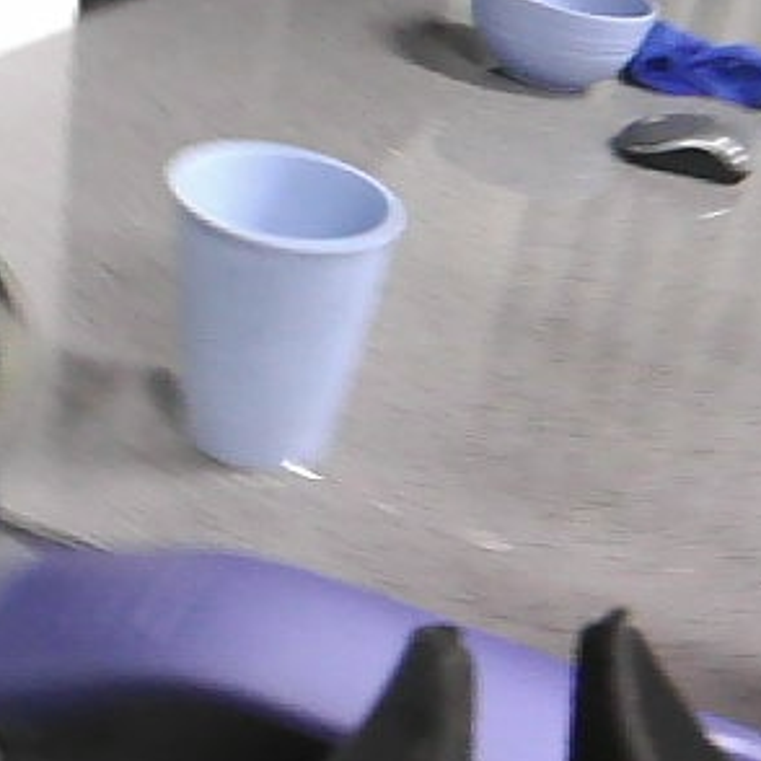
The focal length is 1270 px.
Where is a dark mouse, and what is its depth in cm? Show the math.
Position in the image: (684, 146)
Endpoints: (624, 129), (748, 157)
Size in the image = sqrt((748 - 624)^2 + (157 - 129)^2) = 127 px
Real size: about 9.1 cm
Distance from the camera = focal length * real size / size in the image = 1270 * 9.1 / 127 = 91.0 cm
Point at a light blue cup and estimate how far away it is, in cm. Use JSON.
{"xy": [273, 301], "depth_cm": 46.0}
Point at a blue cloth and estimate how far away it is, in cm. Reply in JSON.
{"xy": [731, 68], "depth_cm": 111.9}
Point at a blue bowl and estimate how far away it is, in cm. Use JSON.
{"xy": [560, 16], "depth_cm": 94.7}
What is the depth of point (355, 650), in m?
0.21
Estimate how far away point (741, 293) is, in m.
0.76
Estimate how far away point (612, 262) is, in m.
0.76
